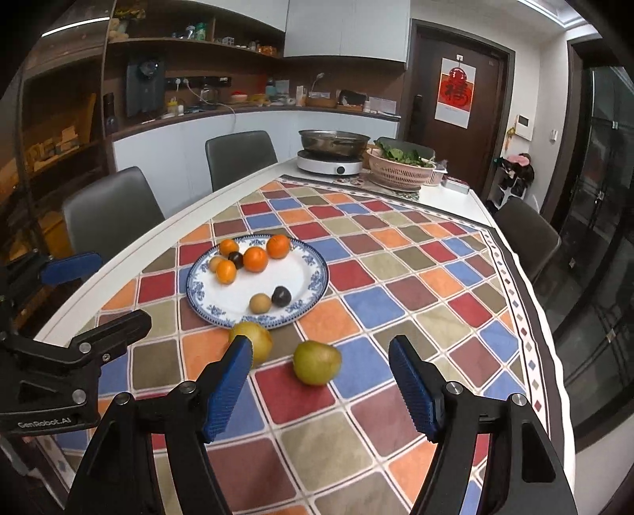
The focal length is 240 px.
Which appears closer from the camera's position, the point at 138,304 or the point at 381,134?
the point at 138,304

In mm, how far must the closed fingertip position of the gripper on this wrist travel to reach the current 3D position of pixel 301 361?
109

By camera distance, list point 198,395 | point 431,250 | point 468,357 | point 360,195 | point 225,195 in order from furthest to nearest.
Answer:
point 360,195 → point 225,195 → point 431,250 → point 468,357 → point 198,395

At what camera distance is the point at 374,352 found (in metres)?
0.280

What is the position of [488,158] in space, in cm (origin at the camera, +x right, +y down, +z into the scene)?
(157.7, -108.2, 171.6)

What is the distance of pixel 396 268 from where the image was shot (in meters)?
0.416

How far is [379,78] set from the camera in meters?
1.563

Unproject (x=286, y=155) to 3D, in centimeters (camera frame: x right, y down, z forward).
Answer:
(-28.6, -96.9, 183.7)

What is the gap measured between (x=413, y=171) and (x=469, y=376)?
2.025 feet

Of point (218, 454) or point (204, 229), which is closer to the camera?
point (218, 454)

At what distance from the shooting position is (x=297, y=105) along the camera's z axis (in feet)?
5.684

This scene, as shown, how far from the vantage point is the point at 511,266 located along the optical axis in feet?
1.533

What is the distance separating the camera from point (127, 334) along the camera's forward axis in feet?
0.314

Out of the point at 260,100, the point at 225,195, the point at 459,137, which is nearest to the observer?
the point at 225,195

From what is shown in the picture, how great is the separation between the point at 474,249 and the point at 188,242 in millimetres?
642

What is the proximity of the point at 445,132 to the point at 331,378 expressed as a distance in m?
2.417

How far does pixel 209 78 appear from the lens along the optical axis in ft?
3.903

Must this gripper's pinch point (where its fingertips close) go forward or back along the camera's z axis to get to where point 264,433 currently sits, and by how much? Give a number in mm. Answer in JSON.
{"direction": "forward", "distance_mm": 65}

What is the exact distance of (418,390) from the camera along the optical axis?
7.7 centimetres

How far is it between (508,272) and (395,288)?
0.323 meters

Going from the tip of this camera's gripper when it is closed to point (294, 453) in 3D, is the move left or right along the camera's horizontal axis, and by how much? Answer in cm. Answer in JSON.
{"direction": "left", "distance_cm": 2.6}

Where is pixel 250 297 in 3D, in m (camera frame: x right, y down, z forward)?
(-0.099, 0.034, 0.333)

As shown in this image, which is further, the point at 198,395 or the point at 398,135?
the point at 398,135

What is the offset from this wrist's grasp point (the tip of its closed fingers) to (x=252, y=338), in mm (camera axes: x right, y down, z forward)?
(-71, 29, 106)

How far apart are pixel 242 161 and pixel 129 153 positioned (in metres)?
0.508

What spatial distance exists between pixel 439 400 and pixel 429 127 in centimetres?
245.5

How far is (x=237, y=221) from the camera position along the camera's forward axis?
0.514 metres
